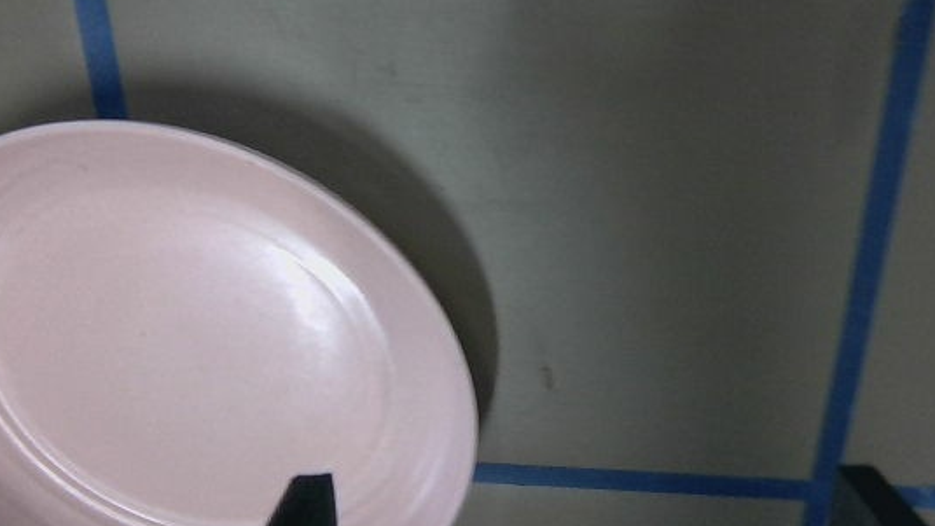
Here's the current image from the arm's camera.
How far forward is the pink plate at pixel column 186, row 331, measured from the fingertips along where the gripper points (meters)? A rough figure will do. Approximately 0.12 m.
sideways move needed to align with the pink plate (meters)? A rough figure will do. 0.13 m left.
